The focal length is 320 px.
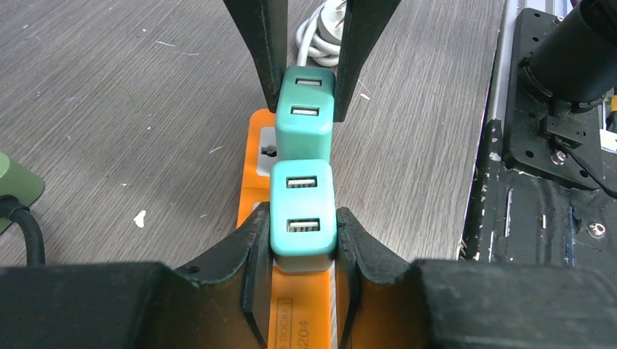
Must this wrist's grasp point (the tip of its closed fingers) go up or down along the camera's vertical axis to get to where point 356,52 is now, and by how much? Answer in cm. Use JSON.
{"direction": "up", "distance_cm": 6.6}

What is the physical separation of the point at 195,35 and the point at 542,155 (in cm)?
29.4

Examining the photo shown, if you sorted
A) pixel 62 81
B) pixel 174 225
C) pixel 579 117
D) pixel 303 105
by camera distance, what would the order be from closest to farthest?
1. pixel 303 105
2. pixel 174 225
3. pixel 62 81
4. pixel 579 117

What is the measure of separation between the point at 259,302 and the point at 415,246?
133mm

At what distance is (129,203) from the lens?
0.637ft

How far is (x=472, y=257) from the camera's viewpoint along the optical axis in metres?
0.20

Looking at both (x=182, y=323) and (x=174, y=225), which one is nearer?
(x=182, y=323)

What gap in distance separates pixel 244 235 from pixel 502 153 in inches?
8.70

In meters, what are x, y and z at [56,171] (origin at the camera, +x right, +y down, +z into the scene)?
(-0.161, -0.003, 0.199)

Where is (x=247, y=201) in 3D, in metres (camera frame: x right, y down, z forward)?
(-0.033, 0.013, 0.169)

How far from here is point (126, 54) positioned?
251mm

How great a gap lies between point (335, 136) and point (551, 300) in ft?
0.68

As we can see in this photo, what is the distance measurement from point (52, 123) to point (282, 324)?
207 mm

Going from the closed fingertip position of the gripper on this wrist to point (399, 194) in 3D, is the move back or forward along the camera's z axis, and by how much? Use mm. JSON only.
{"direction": "forward", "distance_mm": 67}

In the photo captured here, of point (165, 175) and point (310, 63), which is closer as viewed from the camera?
point (165, 175)

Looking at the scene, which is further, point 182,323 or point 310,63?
point 310,63

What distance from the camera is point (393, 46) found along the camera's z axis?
0.29m

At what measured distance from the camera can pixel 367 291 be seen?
6.1 cm

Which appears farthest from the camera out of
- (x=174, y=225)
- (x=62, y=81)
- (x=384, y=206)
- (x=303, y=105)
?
(x=62, y=81)

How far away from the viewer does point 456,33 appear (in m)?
0.31

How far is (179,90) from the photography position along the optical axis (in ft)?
0.78

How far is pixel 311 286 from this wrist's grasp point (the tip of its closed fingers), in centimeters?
3.5

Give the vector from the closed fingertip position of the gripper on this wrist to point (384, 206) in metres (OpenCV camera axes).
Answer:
(0.054, 0.002, 0.062)

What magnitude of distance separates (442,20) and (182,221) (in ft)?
1.00

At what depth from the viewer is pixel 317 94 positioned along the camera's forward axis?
144 mm

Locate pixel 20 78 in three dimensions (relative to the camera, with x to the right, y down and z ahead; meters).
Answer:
(-0.212, -0.072, 0.229)

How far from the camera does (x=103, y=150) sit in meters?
0.21
